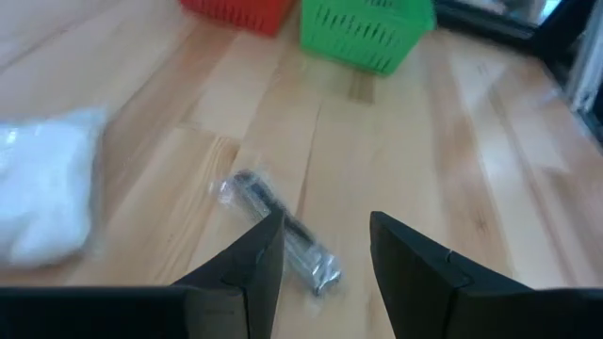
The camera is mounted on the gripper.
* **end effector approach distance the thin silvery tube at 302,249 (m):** 0.04
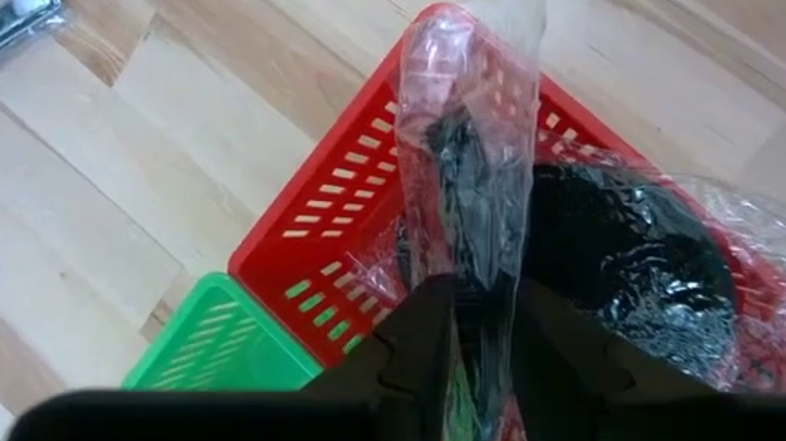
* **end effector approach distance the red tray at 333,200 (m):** 0.06
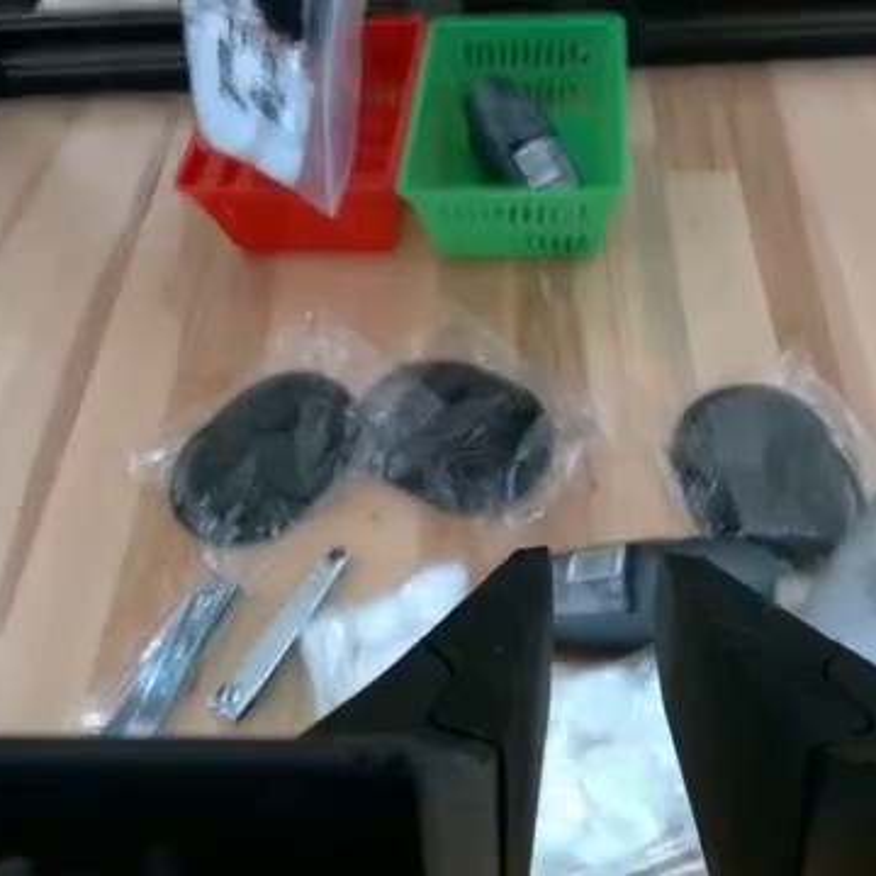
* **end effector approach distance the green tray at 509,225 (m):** 0.32
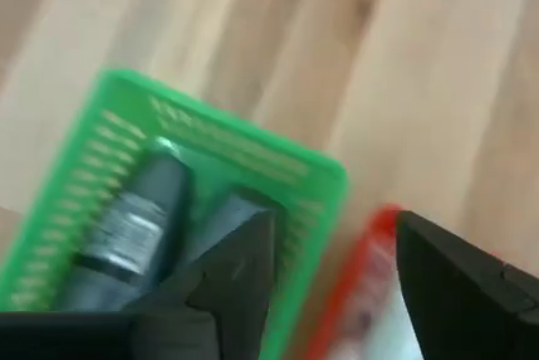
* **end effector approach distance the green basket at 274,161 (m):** 0.08
